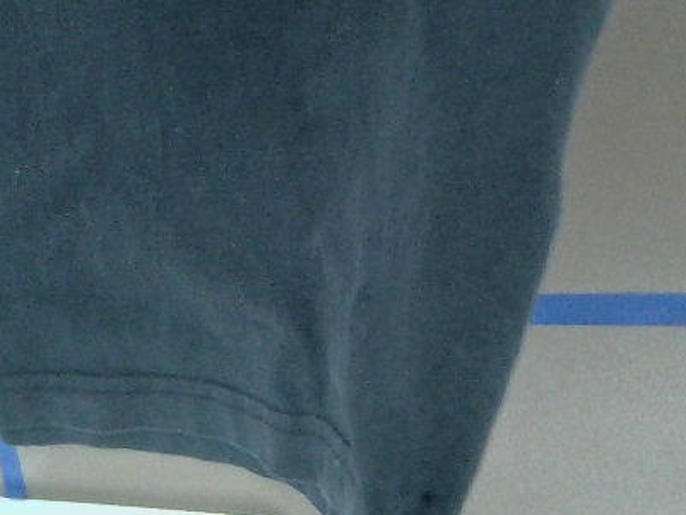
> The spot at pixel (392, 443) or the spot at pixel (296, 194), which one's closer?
the spot at pixel (392, 443)
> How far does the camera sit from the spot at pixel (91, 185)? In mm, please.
approx. 257 millimeters
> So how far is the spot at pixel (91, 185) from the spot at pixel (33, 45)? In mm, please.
approx. 48 millimeters
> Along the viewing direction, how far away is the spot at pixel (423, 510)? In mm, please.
approx. 163 millimeters
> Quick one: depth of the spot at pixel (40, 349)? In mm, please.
approx. 278 millimeters
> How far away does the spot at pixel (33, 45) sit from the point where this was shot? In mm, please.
approx. 247 millimeters
